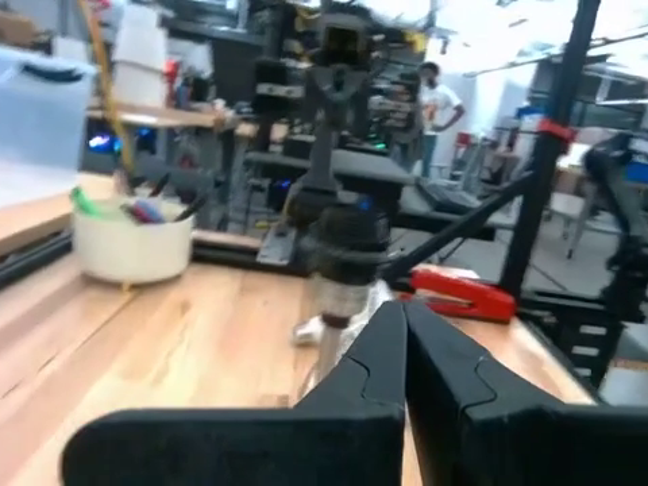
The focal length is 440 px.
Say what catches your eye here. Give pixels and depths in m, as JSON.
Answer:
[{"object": "socket", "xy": [350, 249], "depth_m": 0.249}]

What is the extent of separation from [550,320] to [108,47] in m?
2.350

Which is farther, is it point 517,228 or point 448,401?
point 517,228

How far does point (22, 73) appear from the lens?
73.6 cm

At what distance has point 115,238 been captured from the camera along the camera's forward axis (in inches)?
22.48

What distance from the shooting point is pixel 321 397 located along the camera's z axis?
0.061 meters

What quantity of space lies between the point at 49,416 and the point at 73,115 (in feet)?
2.263

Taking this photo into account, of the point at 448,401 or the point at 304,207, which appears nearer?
the point at 448,401

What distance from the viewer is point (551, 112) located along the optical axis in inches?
26.50

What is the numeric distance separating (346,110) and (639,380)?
108.01 inches

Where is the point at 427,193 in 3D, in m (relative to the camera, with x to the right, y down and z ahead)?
(0.325, -0.154, 1.351)

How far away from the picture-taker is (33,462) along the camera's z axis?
0.324 meters

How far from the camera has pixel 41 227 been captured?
75.5cm

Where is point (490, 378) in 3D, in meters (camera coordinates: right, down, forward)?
(0.025, 0.021, 0.064)

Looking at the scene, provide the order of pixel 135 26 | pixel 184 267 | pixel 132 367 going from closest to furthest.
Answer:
pixel 132 367, pixel 184 267, pixel 135 26

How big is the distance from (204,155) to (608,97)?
4.881 m

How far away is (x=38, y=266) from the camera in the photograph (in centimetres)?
62.2

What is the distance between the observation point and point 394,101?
509 mm
